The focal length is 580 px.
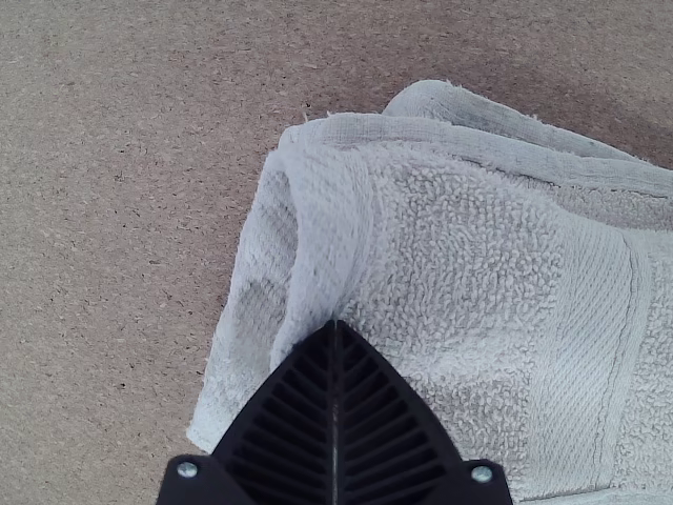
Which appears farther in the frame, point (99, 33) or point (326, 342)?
point (99, 33)

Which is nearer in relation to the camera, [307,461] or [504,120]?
[307,461]

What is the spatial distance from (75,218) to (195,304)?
1.87 inches

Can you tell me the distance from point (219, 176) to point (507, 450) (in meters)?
0.114

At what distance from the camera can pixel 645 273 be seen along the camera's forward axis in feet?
0.492

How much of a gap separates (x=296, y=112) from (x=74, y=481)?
0.451 ft

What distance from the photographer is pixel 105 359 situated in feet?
0.522

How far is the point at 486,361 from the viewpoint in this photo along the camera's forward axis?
0.151 meters

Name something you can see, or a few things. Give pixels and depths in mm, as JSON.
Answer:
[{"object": "towel", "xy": [462, 241], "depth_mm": 147}]

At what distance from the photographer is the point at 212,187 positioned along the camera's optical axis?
16.2cm

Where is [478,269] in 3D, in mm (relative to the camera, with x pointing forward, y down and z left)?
(147, 1, -35)

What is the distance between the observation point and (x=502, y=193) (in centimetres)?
14.7

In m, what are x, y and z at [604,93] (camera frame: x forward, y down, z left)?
(0.166, -0.057, -0.086)

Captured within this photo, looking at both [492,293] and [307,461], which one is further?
[492,293]

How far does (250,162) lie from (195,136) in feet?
0.063

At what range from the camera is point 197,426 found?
15.4 cm

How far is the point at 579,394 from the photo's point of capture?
0.500ft

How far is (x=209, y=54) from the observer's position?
0.163m
